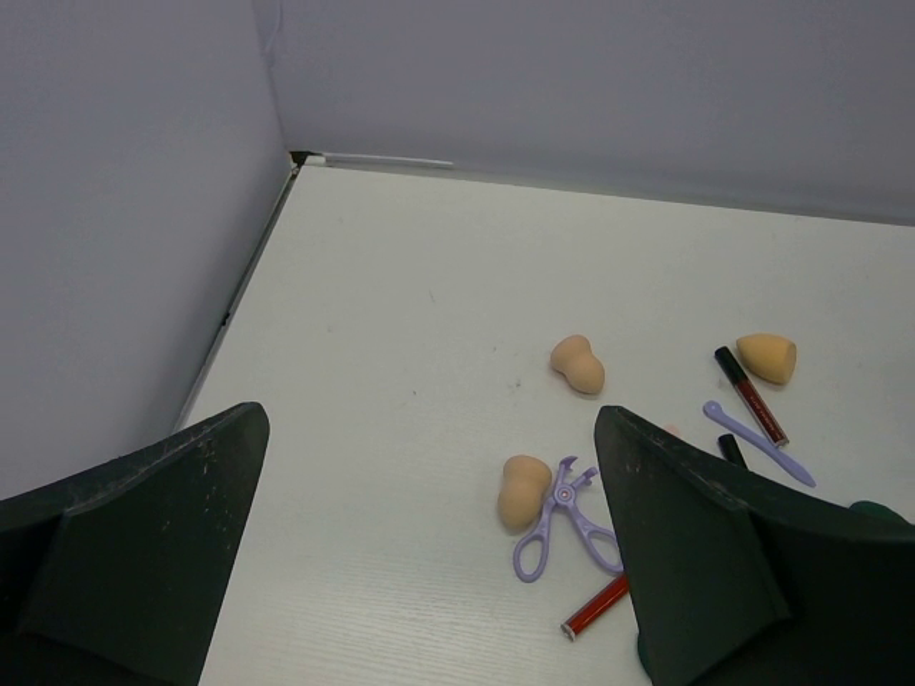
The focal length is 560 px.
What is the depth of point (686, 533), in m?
0.09
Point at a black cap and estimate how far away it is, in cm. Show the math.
Pixel: (729, 363)
Endpoints: (719, 349), (740, 380)
Span in the image = √((740 - 719)² + (380 - 349)²) = 37 px
Real span ≈ 3.4 cm
Depth = focal length × real span / span in the image = 560 × 3.4 / 37 = 51.5 cm
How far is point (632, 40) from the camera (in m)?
0.56
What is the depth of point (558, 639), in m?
0.39
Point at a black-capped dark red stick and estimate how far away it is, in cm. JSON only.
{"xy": [576, 625], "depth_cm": 38.6}
